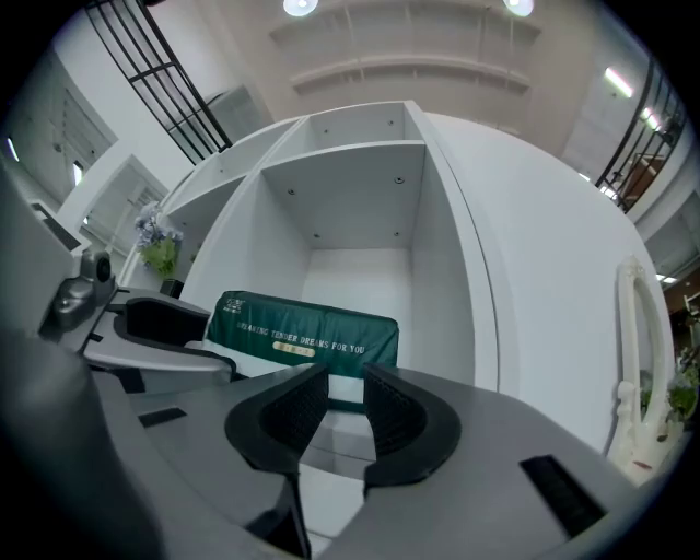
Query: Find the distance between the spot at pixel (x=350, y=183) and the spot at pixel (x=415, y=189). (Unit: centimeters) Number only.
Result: 10.6
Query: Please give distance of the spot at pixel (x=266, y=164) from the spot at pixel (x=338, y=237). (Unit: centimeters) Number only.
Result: 21.8
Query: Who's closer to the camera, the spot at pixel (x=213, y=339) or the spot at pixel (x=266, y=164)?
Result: spot at pixel (x=213, y=339)
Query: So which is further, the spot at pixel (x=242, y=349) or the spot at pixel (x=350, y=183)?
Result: spot at pixel (x=350, y=183)
